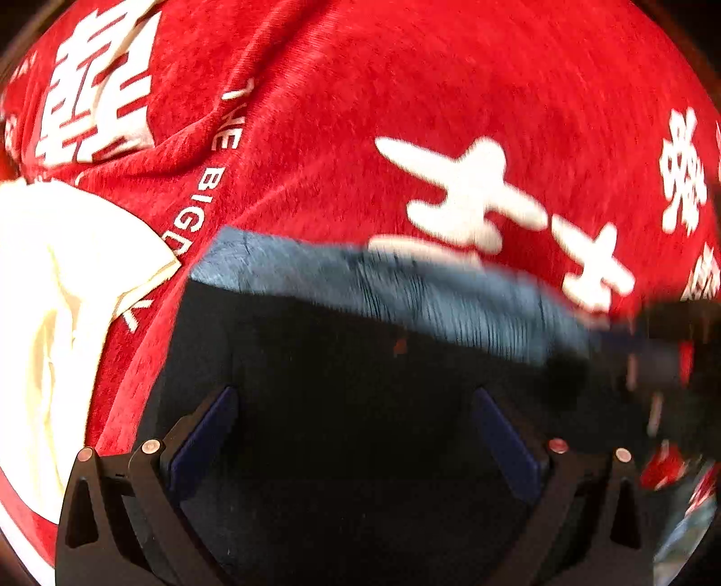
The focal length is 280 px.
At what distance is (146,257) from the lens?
0.623 ft

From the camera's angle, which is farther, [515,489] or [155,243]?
[155,243]

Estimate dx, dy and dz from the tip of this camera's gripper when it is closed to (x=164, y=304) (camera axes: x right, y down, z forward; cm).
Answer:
(-15.1, -3.7, 5.2)

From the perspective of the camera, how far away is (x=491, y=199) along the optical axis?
212 millimetres

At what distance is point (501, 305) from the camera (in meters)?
0.14

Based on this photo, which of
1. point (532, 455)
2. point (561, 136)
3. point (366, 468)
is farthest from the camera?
point (561, 136)

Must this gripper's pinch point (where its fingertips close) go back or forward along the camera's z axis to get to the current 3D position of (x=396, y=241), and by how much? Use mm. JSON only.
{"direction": "forward", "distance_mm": 93}

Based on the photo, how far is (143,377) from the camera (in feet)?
0.47

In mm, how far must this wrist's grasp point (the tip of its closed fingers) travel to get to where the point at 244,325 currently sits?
63

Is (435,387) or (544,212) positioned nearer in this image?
(435,387)

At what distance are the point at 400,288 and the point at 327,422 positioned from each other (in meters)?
0.08

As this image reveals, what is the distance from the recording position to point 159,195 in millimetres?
228

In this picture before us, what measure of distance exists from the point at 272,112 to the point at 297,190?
0.269ft

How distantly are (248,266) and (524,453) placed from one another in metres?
0.16

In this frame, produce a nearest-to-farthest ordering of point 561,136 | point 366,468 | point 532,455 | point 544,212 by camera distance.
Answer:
1. point 532,455
2. point 366,468
3. point 561,136
4. point 544,212

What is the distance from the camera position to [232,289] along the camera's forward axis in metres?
0.15

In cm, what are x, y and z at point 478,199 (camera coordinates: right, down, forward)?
(11.0, -9.5, 21.5)

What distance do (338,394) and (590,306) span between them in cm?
28.8

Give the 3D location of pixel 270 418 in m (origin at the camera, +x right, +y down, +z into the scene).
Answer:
(-0.039, 0.051, 0.116)

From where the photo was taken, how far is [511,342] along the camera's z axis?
0.433ft

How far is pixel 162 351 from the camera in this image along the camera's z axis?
0.15m

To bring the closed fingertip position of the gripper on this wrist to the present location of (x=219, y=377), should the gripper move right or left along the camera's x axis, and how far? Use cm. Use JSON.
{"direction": "left", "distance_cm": 6.6}

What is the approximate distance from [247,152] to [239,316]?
0.18 metres

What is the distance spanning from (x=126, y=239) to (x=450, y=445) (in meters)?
0.29

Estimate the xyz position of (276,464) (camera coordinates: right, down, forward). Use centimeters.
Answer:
(-3.4, 7.0, 10.5)

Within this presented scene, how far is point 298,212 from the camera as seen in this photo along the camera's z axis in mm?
227

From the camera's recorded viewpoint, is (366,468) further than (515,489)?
Yes
